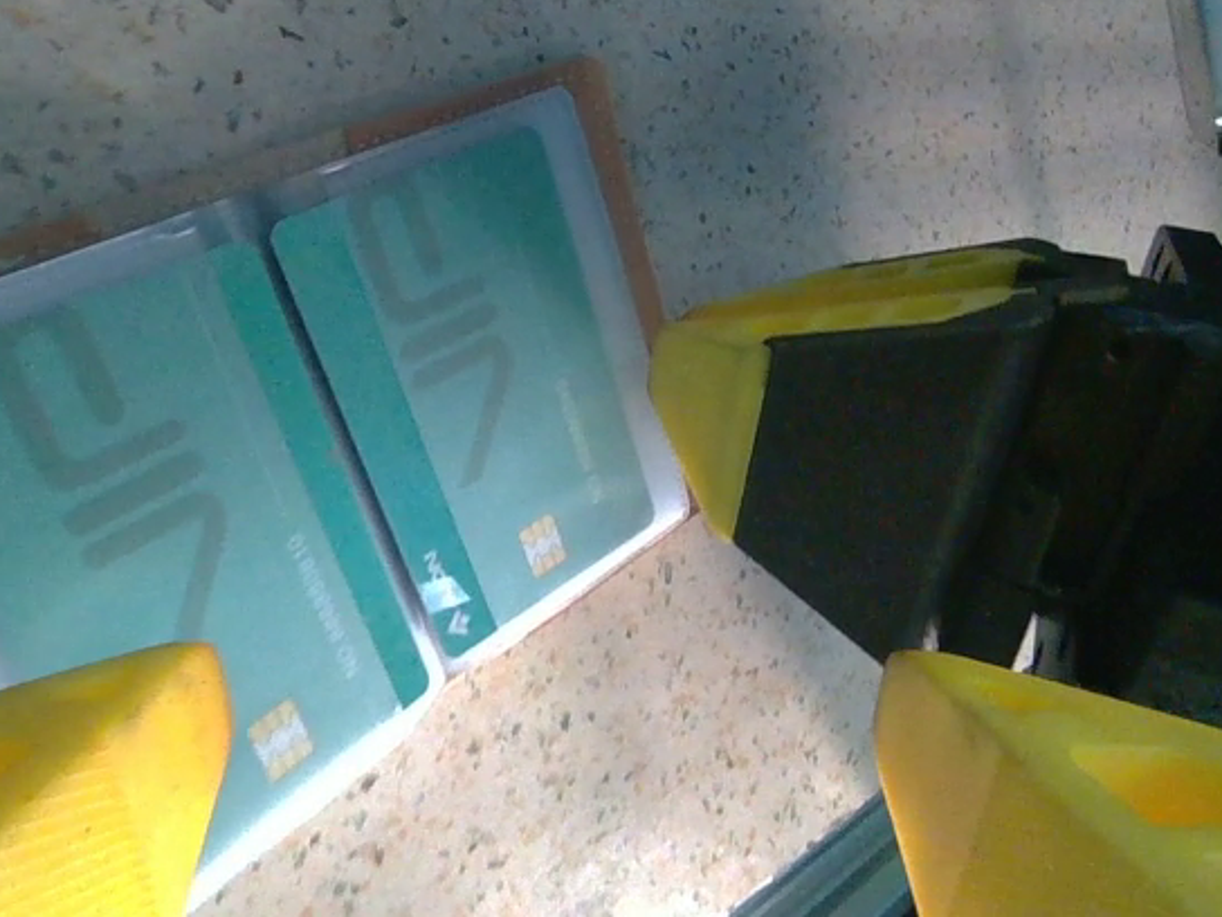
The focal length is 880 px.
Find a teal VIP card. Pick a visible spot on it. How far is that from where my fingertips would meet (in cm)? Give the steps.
Where the fingertips would meet: pixel (548, 697), depth ≈ 9.3 cm
Teal VIP card: pixel (434, 277), depth ≈ 15.2 cm
Forward = object depth − fingertip depth = 15.2 − 9.3 = 5.9 cm
Right of the fingertips ≈ -1.9 cm
Down from the fingertips ≈ -5.1 cm
Total distance = √(forward² + right² + down²) = √(5.9² + (-1.9)² + (-5.1)²) = 8.0 cm
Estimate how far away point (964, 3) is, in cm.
26.7
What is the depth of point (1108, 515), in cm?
11.9
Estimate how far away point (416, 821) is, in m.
0.172
